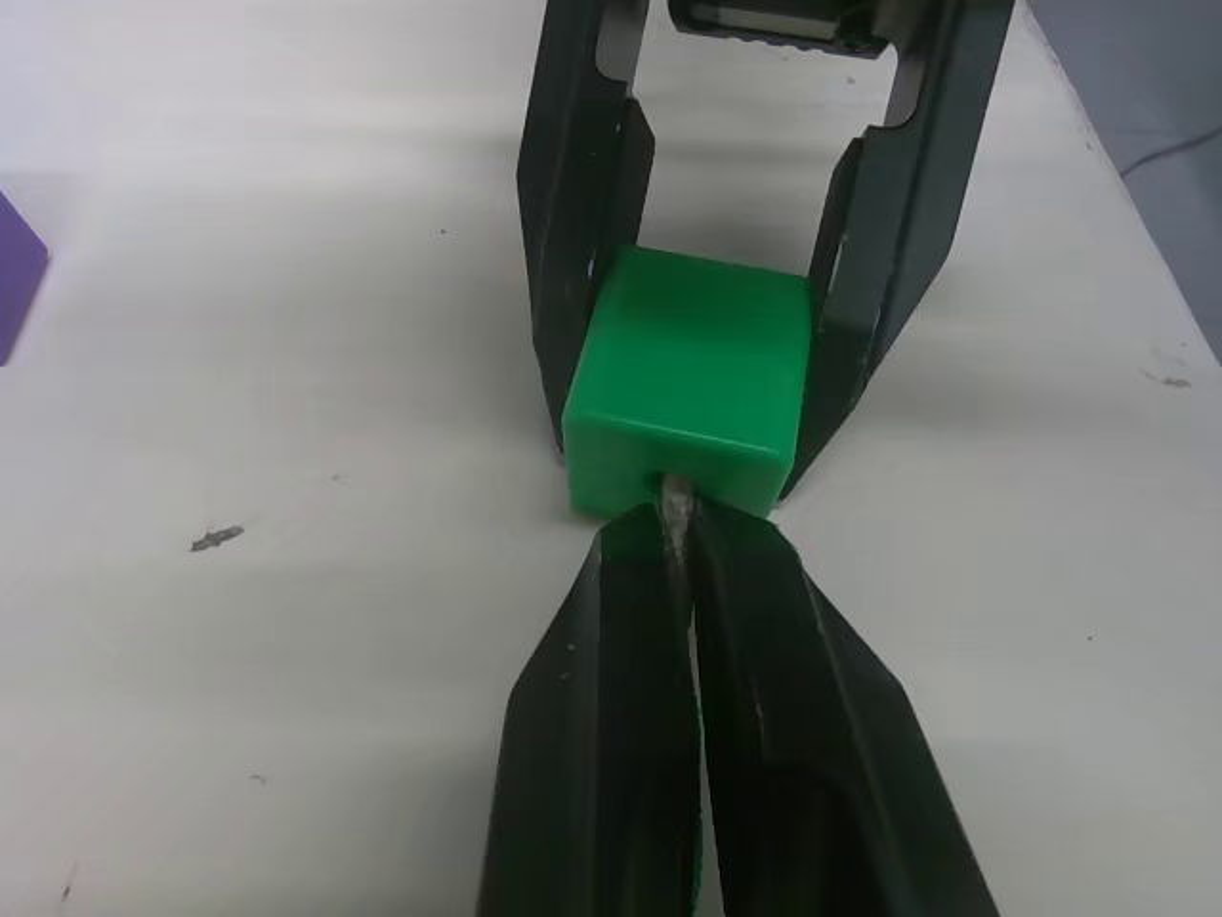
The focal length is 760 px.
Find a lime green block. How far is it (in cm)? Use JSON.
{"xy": [690, 381], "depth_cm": 9.2}
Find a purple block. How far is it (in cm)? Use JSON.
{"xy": [31, 268], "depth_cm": 13.7}
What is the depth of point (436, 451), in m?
0.12
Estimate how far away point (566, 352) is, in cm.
10.3
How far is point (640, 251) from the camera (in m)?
0.10
